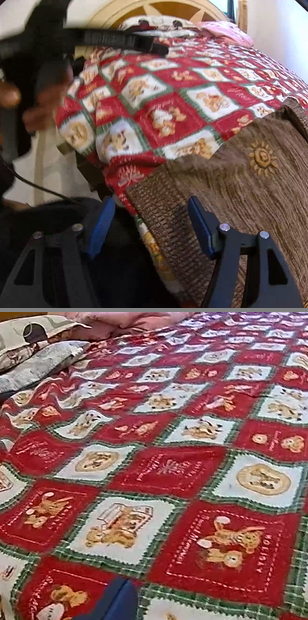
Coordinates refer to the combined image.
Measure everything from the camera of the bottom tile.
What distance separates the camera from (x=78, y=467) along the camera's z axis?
1.299 feet

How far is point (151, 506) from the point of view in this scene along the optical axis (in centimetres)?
30.1

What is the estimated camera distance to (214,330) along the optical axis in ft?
3.262

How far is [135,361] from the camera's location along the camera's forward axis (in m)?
0.809

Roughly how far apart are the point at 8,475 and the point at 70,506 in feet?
0.398

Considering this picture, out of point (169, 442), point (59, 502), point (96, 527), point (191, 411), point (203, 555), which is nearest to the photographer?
point (203, 555)

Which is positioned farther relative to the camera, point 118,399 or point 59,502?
point 118,399

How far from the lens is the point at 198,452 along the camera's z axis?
372mm

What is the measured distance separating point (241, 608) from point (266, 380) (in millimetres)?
462

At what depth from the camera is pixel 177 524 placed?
0.278 meters

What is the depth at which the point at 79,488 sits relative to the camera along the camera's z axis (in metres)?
0.353

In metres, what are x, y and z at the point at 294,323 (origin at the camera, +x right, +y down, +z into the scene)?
(0.427, -0.471, 0.994)

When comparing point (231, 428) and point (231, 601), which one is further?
point (231, 428)

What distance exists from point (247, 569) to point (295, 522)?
0.063 meters

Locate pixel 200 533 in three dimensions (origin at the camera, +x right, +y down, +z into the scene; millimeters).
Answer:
(35, 52, 263)

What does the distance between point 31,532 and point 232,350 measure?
0.607 meters

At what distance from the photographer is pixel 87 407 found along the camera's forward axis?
1.860 feet
